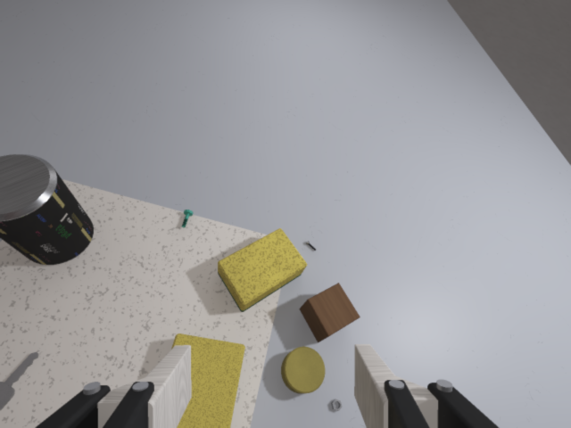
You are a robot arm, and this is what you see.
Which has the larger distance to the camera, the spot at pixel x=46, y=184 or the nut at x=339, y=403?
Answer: That's the nut at x=339, y=403.
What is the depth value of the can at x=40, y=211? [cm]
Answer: Looks like 28.1 cm.
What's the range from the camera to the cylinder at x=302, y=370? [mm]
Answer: 324 mm from the camera.
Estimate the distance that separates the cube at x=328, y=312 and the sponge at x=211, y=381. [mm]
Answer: roughly 135 mm
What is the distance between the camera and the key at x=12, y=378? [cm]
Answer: About 29.4 cm.
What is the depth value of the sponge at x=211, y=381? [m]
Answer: Close to 0.301 m.
